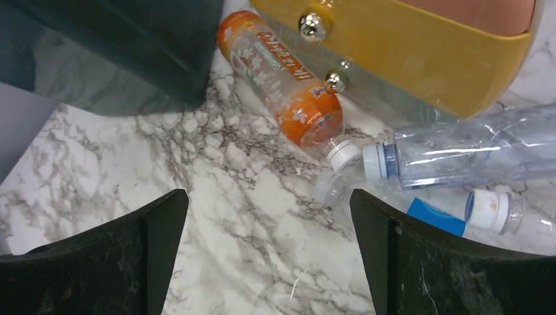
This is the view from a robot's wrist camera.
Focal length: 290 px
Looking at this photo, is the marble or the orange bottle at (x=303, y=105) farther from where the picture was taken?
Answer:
the marble
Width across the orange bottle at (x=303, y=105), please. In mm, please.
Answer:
53 mm
